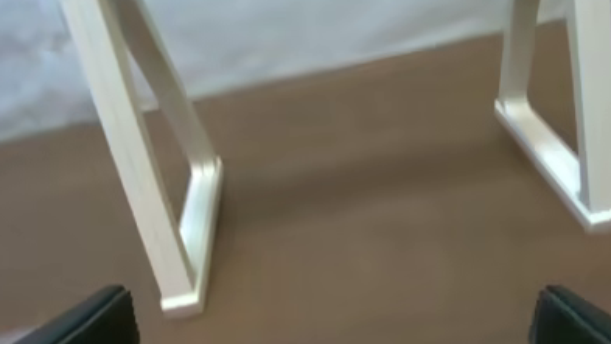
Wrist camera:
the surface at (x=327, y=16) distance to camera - 0.592 meters
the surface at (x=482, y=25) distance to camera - 0.607 meters
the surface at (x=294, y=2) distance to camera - 0.581 meters
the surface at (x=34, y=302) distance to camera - 0.392 meters
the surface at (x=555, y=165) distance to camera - 0.366 meters
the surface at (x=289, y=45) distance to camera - 0.608 meters
